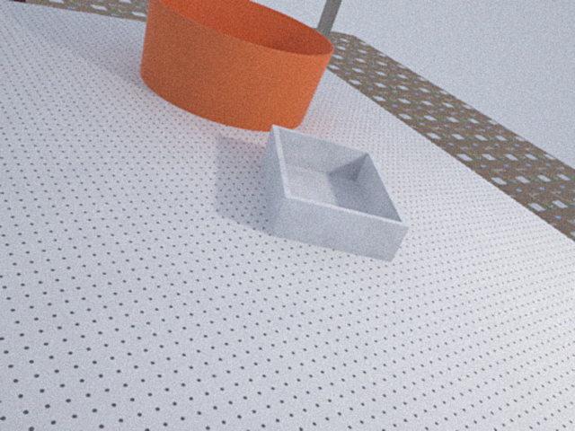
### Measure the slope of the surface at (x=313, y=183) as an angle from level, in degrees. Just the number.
0

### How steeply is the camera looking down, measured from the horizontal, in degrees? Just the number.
29

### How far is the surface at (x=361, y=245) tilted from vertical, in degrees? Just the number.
0

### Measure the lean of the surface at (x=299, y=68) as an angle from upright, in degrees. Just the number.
4

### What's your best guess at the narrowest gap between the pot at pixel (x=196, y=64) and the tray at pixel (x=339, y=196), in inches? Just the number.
2.8

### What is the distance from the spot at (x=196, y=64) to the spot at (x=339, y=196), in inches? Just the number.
9.3

